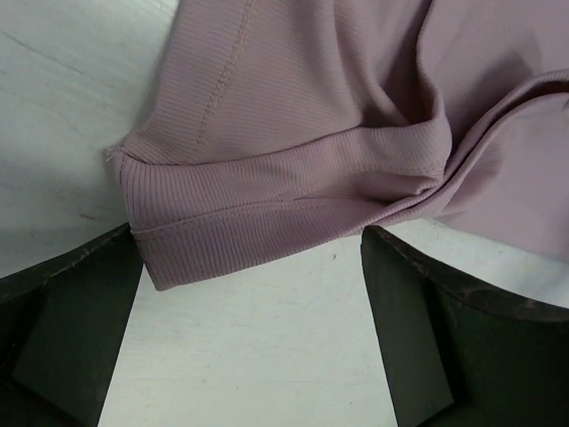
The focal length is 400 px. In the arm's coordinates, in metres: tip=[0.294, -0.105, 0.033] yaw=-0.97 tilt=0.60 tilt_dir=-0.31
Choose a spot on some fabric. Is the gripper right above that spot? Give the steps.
Fabric: at (351, 87)
Spot straight below the gripper: (251, 233)
Gap right in the image ≈ 0.051 m
Gap up in the image ≈ 0.046 m
Image right, in the arm's axes = (cos(yaw), sin(yaw)) = (cos(-0.97), sin(-0.97)) = (0.565, -0.825)
Image up, in the arm's axes = (-sin(yaw), cos(yaw)) = (0.825, 0.565)
Move = gap right · image right + gap up · image up = 0.051 · (0.565, -0.825) + 0.046 · (0.825, 0.565) = (0.067, -0.016) m
Target = tip + move = (0.294, -0.105) + (0.067, -0.016) = (0.361, -0.121) m
Length of the move = √(0.067² + (-0.016)²) = 0.069 m
Lined up (within 0.02 m)? 0.069 ≥ 0.02, so no
